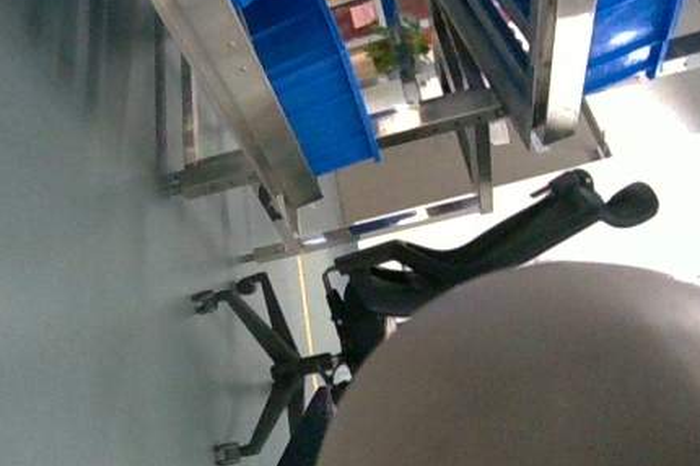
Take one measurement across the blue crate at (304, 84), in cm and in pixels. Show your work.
True span: about 14.5 cm
Edges: (278, 95), (350, 66)
Span in pixels = sqrt((350 - 278)^2 + (95 - 66)^2) = 78 px
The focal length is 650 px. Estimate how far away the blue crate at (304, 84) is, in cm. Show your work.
Depth = focal length * true span / span in pixels = 650 * 14.5 / 78 = 120.8 cm
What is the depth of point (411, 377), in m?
0.08
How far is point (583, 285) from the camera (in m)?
0.08
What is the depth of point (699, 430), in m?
0.07
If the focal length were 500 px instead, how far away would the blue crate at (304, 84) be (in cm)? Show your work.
Depth = focal length * true span / span in pixels = 500 * 14.5 / 78 = 92.9 cm
